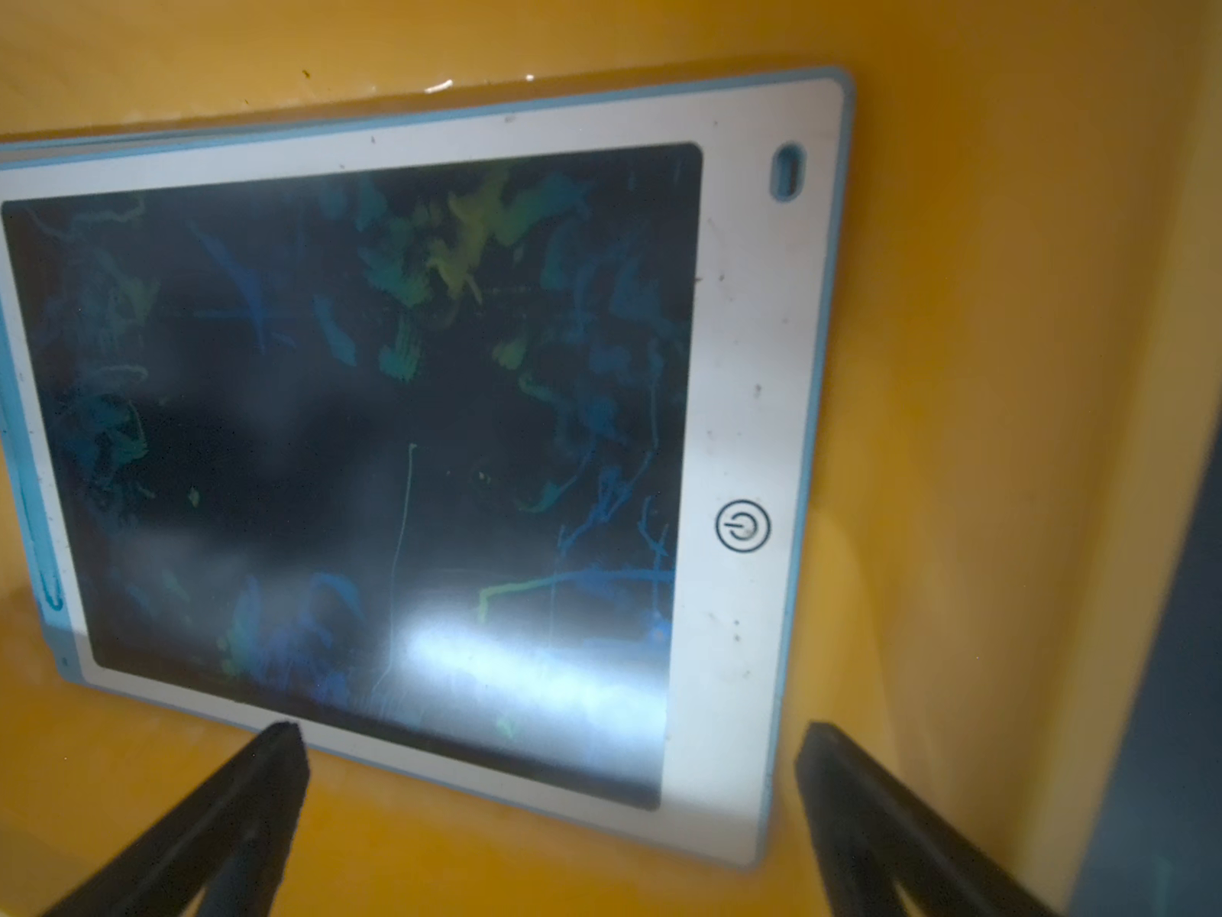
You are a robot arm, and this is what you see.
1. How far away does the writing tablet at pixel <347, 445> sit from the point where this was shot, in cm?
12.9 centimeters.
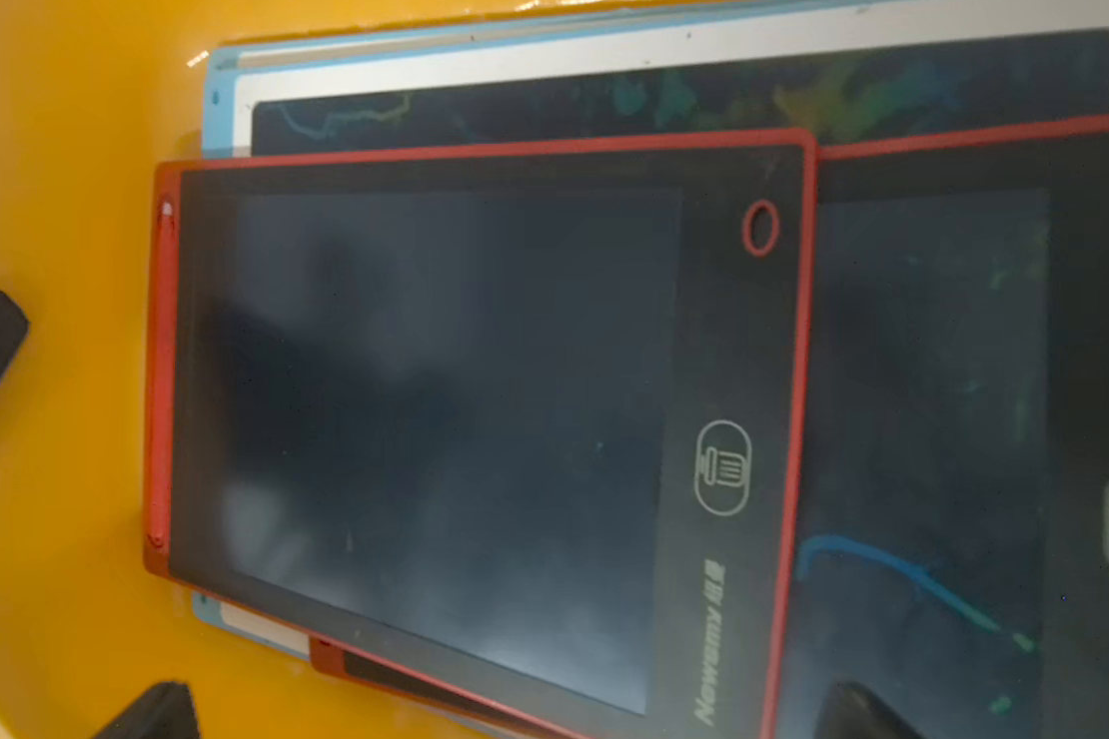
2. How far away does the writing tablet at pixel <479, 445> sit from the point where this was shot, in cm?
18.1 centimeters.
